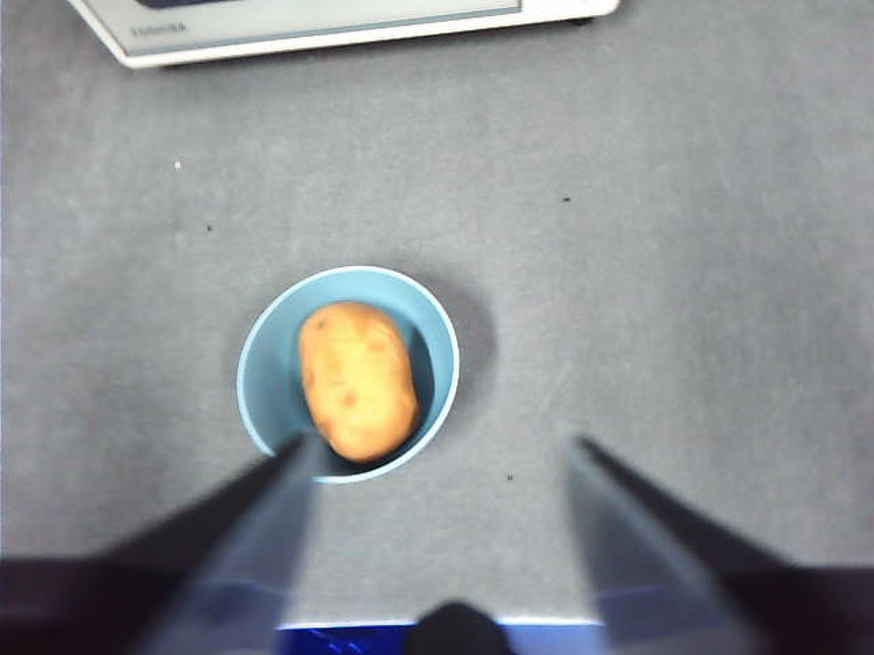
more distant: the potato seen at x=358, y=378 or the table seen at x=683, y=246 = table
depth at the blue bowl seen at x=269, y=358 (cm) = 35
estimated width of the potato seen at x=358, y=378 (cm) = 6
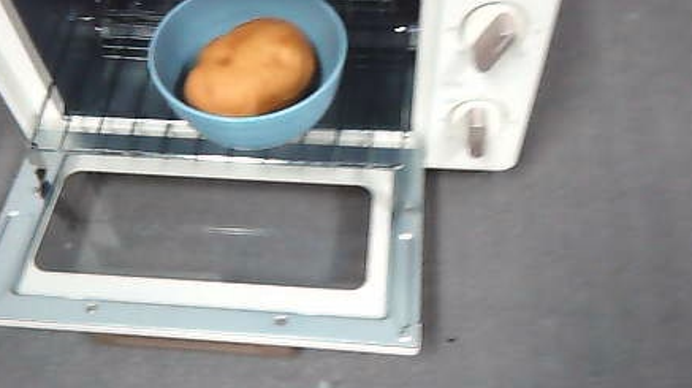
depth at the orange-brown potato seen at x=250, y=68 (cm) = 42
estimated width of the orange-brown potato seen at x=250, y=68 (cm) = 6
